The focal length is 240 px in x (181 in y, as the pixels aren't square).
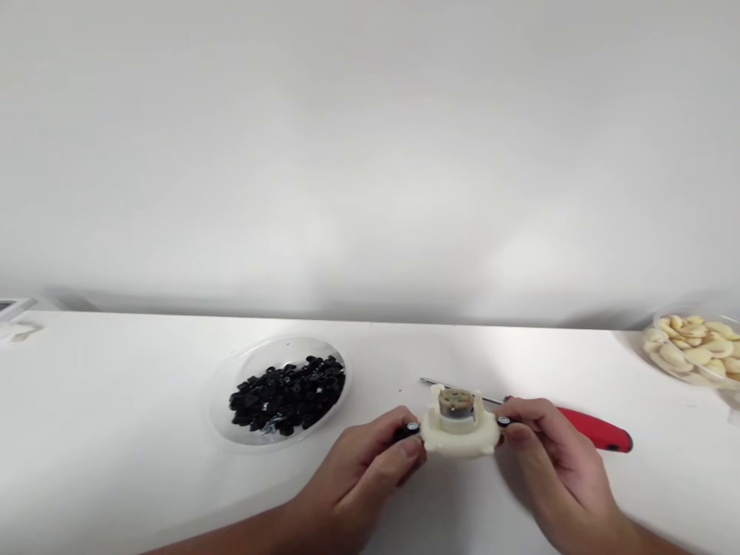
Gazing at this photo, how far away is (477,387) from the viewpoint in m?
0.276

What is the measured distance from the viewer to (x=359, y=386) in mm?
303

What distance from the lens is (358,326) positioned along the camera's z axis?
0.372 m

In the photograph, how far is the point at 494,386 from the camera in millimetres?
273

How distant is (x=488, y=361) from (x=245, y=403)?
0.280 meters

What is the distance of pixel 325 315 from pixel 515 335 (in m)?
0.328

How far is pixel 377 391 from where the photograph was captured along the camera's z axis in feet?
0.973

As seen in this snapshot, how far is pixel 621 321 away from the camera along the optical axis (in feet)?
1.332

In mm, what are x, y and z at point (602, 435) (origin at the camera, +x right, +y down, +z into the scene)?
(225, 205, 200)

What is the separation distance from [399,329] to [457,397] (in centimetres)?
17.8

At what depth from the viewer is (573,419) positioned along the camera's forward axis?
0.717 feet

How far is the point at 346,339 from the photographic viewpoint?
1.160 ft

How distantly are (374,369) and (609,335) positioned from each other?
34.8 centimetres

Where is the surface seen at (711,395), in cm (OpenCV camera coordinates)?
(41.7, 19.4, 22.8)

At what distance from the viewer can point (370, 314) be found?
0.453m

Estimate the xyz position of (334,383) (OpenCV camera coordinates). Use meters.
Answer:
(-0.036, 0.153, 0.276)
